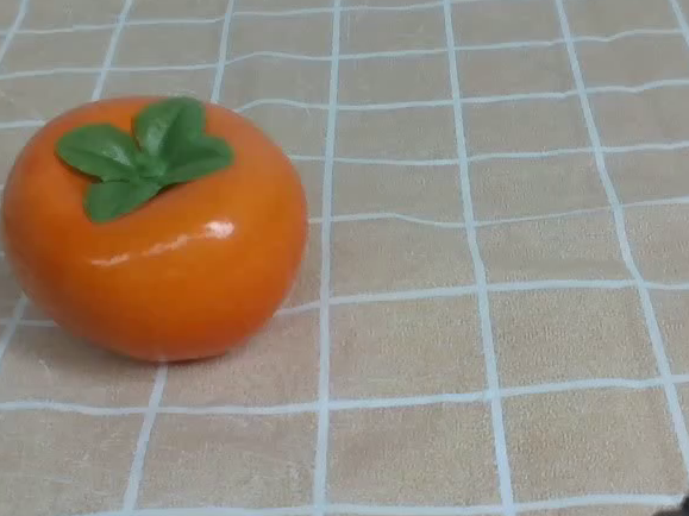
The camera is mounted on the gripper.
(1) depth of the persimmon at (x=154, y=225)
Solution: 11.0 inches
(2) Wider than 6 inches? I mean the persimmon at (x=154, y=225). (Y/N)
Solution: N
